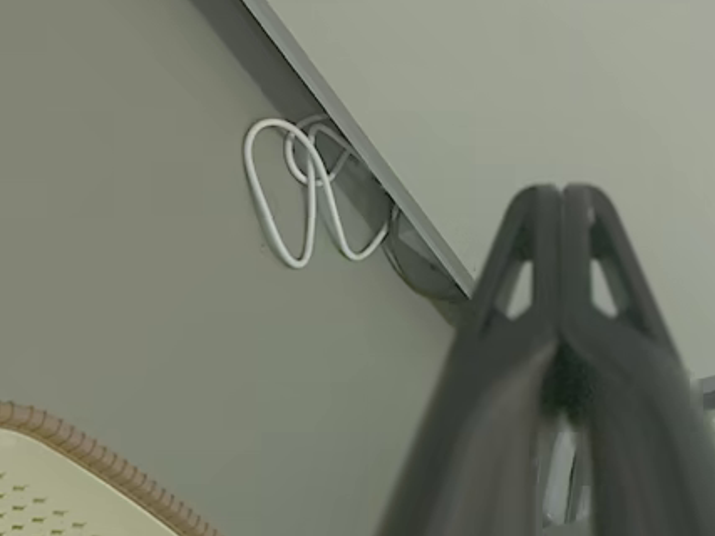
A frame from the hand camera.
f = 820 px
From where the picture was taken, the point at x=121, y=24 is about 74.2 centimeters away.
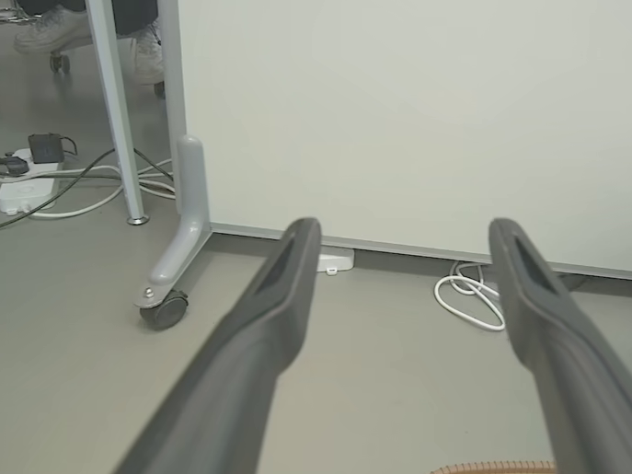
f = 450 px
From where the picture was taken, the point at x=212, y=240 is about 95.3 centimeters away.
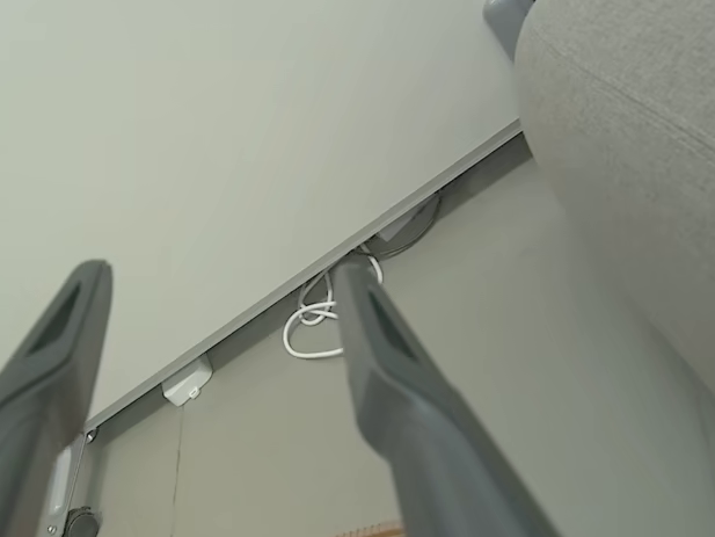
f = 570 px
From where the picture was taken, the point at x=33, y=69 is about 59.6 centimeters away.
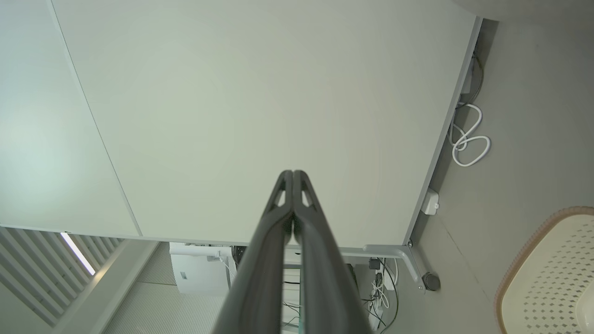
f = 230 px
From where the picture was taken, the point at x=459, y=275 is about 70.7 centimeters away.
